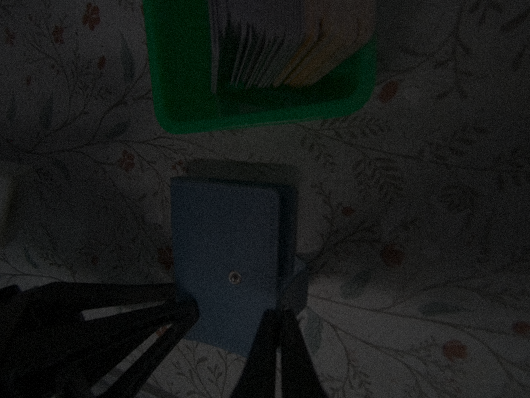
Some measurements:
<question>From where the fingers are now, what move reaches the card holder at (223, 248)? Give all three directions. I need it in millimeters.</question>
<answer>31 left, 3 up and 42 forward</answer>
